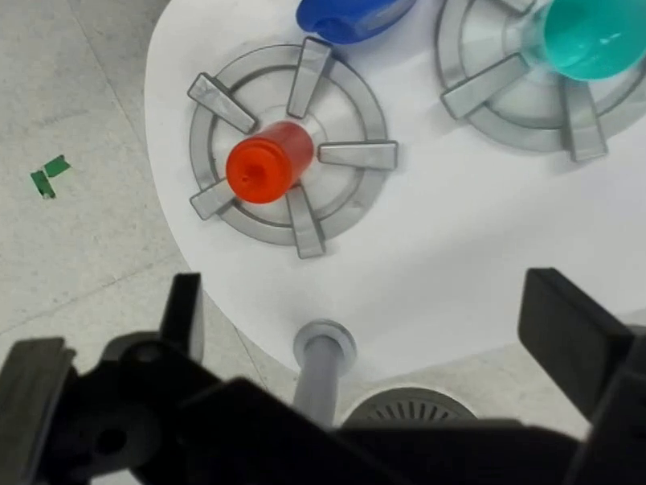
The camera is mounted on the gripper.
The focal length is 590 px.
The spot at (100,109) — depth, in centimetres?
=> The camera is 85.0 cm from the spot at (100,109).
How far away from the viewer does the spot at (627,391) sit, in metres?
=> It's about 0.094 m away.
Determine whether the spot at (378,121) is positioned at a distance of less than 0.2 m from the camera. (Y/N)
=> N.
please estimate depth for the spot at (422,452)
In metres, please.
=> The depth is 0.089 m.
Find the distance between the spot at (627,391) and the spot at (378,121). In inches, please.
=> About 11.6 in apart.
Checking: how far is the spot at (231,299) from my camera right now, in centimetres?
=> Approximately 42.5 cm.
